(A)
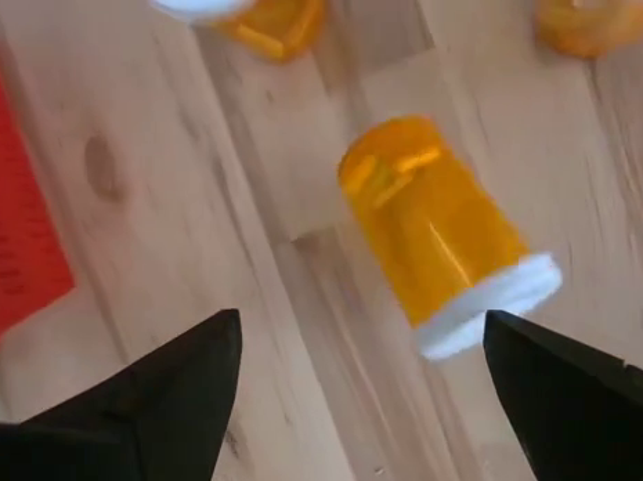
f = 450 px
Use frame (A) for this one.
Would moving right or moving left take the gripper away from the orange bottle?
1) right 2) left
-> 2)
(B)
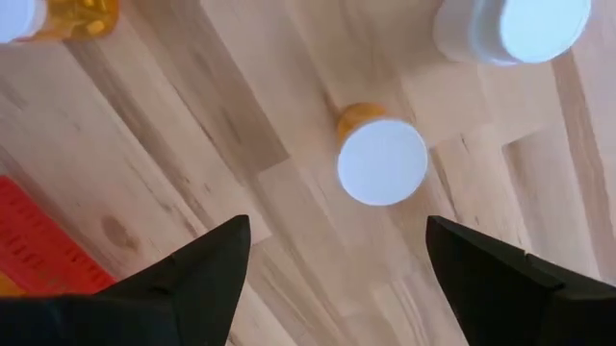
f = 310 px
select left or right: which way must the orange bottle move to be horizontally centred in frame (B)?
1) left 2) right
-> 2)
